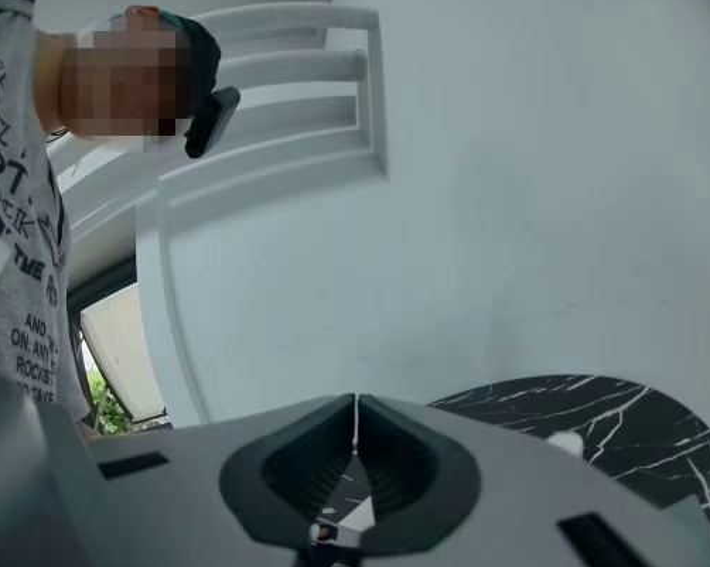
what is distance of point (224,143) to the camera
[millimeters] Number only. 787
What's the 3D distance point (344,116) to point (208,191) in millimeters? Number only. 743
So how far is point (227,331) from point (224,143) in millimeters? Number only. 829
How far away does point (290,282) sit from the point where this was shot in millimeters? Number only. 694
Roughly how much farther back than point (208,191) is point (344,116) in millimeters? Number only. 210
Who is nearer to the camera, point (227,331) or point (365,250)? point (227,331)
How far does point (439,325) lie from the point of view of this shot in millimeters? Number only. 752
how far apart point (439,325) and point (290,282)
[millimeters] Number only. 554
